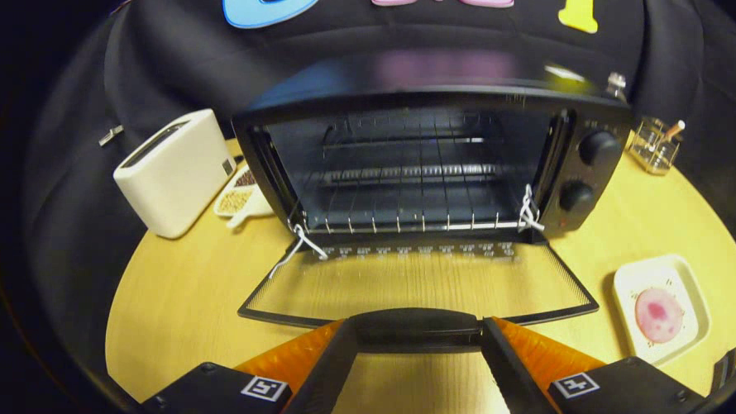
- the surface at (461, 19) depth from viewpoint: 48 cm
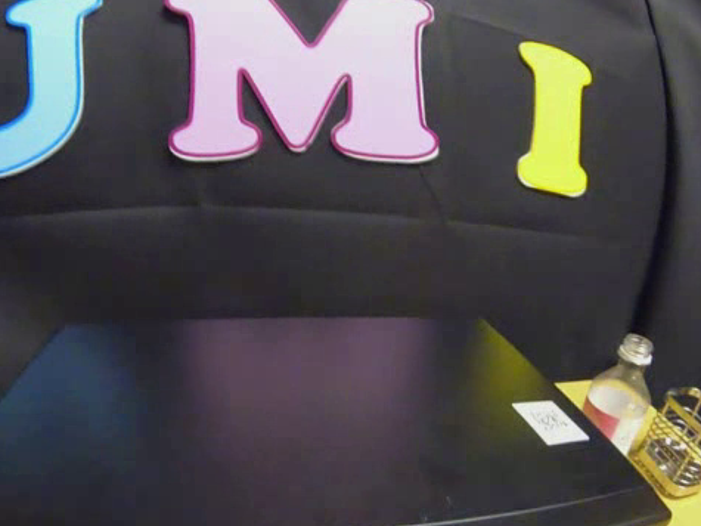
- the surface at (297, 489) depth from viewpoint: 16 cm
